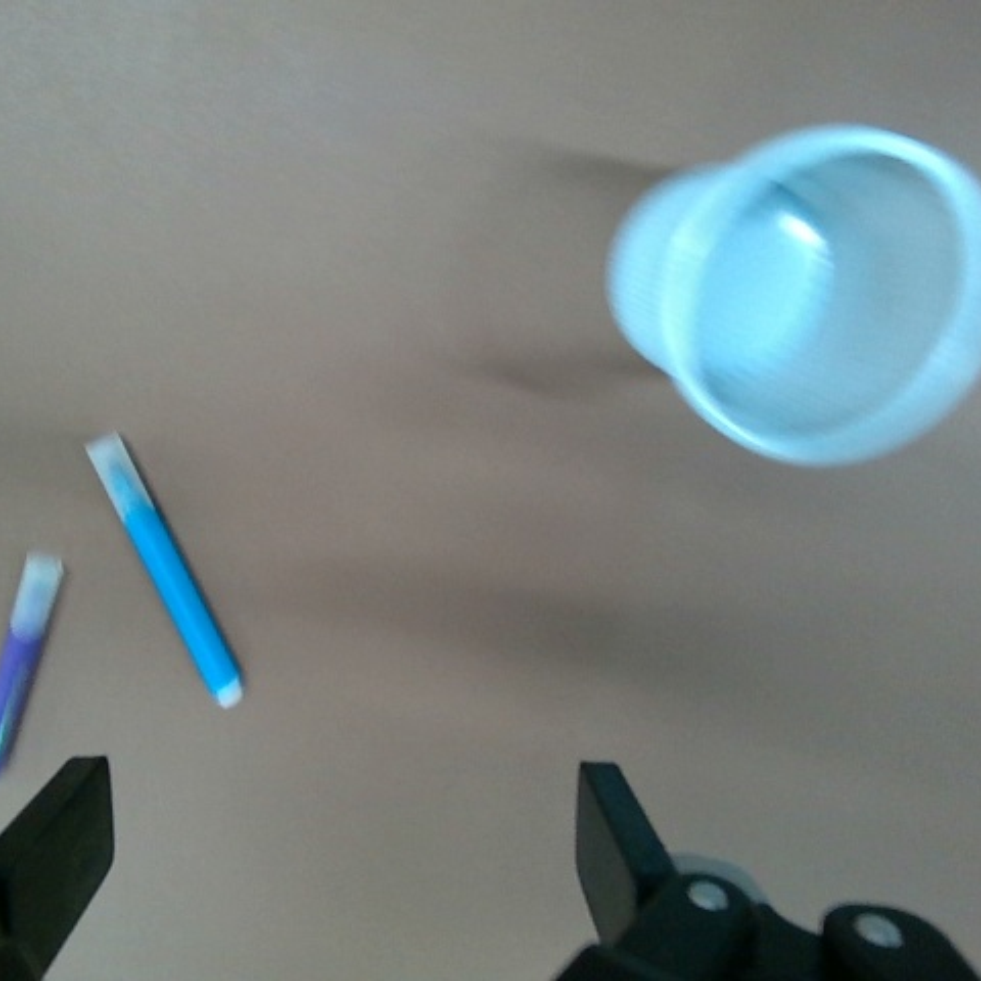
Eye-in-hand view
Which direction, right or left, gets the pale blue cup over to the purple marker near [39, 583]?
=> Left
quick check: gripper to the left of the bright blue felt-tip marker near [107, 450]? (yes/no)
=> No
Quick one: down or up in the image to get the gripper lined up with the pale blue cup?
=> Up
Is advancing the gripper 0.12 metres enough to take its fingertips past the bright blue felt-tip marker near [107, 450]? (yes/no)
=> No
